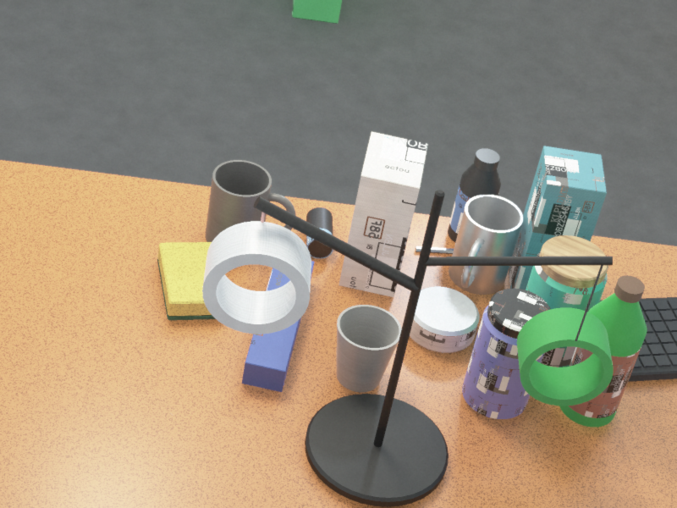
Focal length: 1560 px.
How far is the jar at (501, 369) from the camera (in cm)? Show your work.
Real span ≈ 15.1 cm
Edges: (488, 417), (524, 290)
Span in pixels = sqrt((524 - 488)^2 + (417 - 290)^2) = 132 px
Depth = focal length * real span / span in pixels = 1560 * 15.1 / 132 = 178.5 cm
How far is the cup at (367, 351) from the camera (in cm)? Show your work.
Real span ≈ 9.7 cm
Edges: (367, 391), (369, 305)
Span in pixels = sqrt((369 - 367)^2 + (391 - 305)^2) = 86 px
Depth = focal length * real span / span in pixels = 1560 * 9.7 / 86 = 176.0 cm
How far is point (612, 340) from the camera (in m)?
1.686
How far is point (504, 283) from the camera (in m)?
1.939
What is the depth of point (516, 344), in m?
1.675
